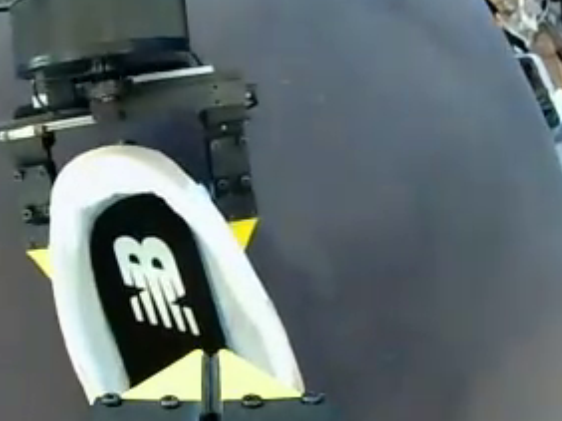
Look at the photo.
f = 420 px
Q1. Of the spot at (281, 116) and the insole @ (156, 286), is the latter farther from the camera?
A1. Nope.

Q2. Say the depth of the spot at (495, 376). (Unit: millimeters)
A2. Around 281 mm.

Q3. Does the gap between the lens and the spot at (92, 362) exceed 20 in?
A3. Nope.

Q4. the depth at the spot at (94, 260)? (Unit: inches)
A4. Around 8.1 in.

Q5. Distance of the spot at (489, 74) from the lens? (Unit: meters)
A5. Around 0.343 m.

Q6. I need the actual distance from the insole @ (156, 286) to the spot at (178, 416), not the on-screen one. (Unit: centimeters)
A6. Around 13.5 cm.

